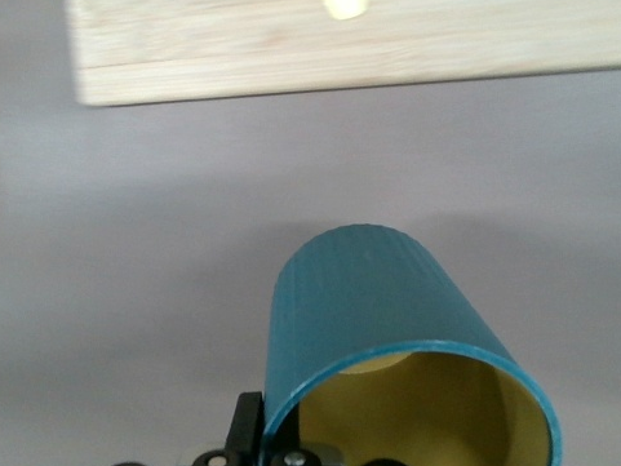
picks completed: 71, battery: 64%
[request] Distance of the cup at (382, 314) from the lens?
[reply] 140 millimetres
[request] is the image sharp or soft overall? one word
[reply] soft
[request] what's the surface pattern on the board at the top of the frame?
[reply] light wood grain
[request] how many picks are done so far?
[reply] 71 picks
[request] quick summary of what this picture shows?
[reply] A blue cup-like object with a yellowish inside is by the black gripper parts at the bottom, over a grey surface with a light wooden board at the top.
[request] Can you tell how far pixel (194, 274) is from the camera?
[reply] 311 millimetres
